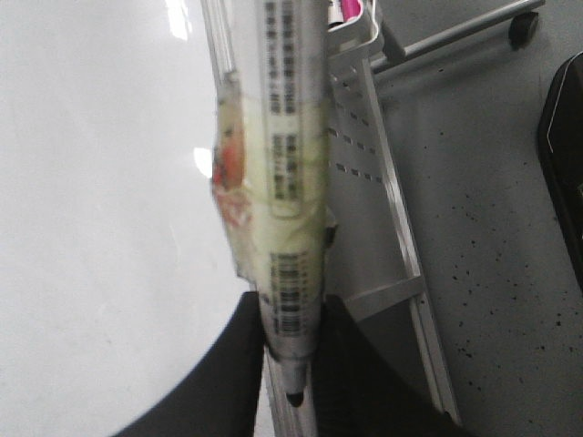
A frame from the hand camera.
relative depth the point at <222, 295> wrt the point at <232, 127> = 11.4 cm.
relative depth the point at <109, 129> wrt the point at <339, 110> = -30.5 cm.
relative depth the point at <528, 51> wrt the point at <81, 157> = 73.3 cm.
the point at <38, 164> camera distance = 19.3 cm.
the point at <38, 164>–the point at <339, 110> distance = 36.6 cm.
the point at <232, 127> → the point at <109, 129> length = 13.9 cm.
